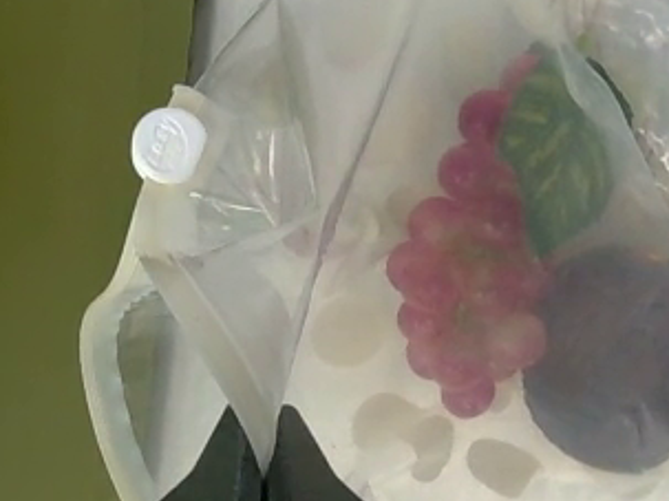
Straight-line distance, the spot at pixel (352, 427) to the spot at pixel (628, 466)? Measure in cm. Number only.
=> 10.6
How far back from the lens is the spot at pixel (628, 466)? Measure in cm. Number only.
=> 30.3
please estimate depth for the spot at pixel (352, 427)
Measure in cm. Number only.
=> 35.0
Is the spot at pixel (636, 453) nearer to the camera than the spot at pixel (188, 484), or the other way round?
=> spot at pixel (188, 484)
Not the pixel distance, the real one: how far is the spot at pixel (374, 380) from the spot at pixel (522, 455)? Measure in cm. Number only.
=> 6.4
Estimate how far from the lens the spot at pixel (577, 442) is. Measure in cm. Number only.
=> 31.0
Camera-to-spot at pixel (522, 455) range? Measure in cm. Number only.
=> 32.0
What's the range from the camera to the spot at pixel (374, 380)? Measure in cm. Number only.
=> 34.6
